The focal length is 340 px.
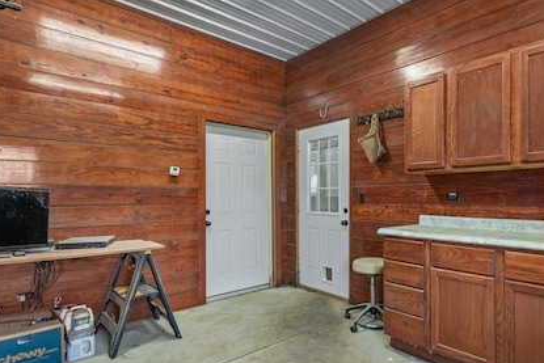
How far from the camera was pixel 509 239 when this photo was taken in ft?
6.08

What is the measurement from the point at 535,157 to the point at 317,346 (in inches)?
84.9

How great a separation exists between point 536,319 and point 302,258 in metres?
2.93

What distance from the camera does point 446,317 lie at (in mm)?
2133

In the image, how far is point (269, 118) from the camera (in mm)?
4564

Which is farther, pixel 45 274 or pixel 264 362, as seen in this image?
pixel 45 274

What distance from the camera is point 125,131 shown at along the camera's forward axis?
11.8 ft

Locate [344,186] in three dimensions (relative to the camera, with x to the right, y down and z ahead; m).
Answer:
(0.86, 0.07, 3.78)

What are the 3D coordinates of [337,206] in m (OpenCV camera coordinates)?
(0.80, 0.30, 3.89)

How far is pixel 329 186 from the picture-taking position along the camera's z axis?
13.2 ft

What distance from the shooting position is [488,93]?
7.16 feet

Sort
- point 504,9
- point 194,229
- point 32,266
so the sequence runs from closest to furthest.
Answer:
point 504,9
point 32,266
point 194,229

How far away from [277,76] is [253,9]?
4.06 feet

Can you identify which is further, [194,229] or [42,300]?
[194,229]

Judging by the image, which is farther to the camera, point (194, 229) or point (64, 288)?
point (194, 229)

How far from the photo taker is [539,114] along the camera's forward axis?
6.29ft

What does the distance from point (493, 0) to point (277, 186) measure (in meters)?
3.09

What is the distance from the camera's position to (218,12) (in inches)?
141

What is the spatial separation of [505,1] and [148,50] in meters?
3.31

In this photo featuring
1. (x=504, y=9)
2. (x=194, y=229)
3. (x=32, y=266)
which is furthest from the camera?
(x=194, y=229)

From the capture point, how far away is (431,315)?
87.6 inches

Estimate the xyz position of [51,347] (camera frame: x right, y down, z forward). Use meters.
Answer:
(-1.52, 1.20, 2.66)

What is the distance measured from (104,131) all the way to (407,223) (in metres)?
3.00
